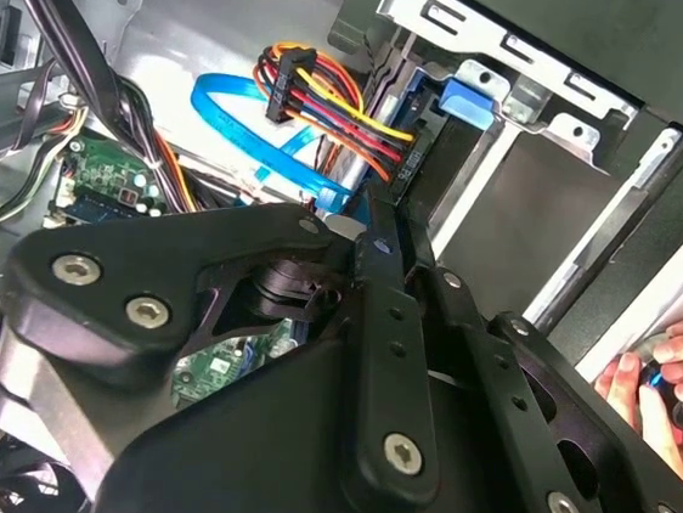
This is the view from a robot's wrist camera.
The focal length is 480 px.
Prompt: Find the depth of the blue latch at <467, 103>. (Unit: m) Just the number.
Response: 0.145

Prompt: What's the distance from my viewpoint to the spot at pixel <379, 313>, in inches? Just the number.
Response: 3.5

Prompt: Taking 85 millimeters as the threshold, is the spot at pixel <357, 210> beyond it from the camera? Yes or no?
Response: Yes

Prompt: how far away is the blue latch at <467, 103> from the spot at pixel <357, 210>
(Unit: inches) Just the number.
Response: 1.8

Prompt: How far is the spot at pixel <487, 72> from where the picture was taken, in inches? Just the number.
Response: 5.6

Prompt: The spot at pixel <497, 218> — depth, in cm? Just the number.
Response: 26.8

